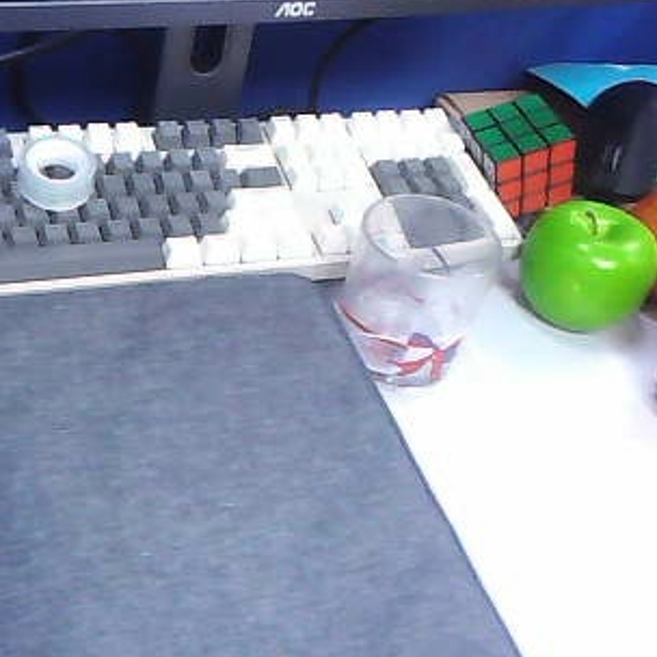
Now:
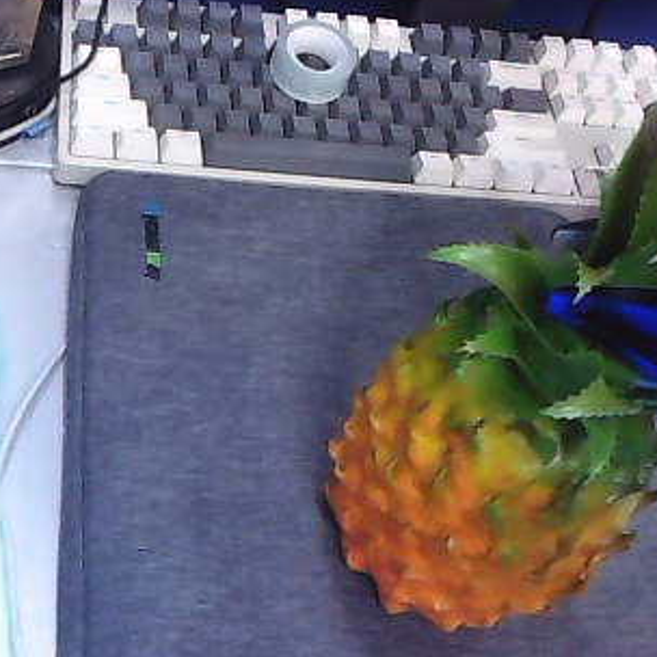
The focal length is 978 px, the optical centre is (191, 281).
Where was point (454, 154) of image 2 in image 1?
[201, 236]
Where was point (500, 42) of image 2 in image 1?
[233, 128]
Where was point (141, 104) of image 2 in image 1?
out of view
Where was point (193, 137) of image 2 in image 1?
out of view
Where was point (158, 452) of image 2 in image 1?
out of view
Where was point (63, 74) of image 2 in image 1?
out of view
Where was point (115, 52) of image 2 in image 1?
out of view
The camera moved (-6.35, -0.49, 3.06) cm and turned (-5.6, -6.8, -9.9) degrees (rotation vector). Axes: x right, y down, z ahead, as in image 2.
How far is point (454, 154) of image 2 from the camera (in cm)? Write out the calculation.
Match in image 1: (201, 236)
Lens distortion: small
Corrected for the turn = (201, 236) rotated by (5.6, 6.8, 9.9) degrees = (334, 152)
Shift in x = 334 - 454 = -120 px
Pixels from centre = 334 - 191 = 143 px
Depth = (focal length * move right - pixels from centre * move ahead) / shift = (978 * (-6.35) - 143 * 3.06) / (-120) = (-6210.3 - 437.58) / (-120) = -6647.88 / (-120) = 55.4 cm
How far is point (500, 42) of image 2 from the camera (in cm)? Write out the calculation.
Match in image 1: (233, 128)
Lens distortion: small
Corrected for the turn = (233, 128) rotated by (5.6, 6.8, 9.9) degrees = (387, 46)
Shift in x = 387 - 500 = -113 px
Pixels from centre = 387 - 191 = 196 px
Depth = (focal length * move right - pixels from centre * move ahead) / shift = (978 * (-6.35) - 196 * 3.06) / (-113) = (-6210.3 - 599.76) / (-113) = -6810.06 / (-113) = 60.3 cm
